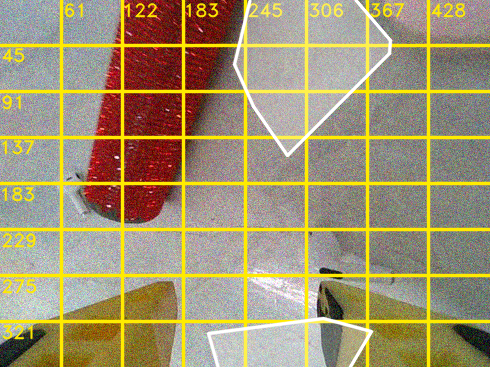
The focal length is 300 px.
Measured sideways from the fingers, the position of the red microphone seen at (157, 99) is 34 millimetres left.
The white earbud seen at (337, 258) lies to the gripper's right.
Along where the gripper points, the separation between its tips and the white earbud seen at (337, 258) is 21 millimetres.
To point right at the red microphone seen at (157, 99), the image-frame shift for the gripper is up.
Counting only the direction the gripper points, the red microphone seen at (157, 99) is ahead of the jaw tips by 49 millimetres.
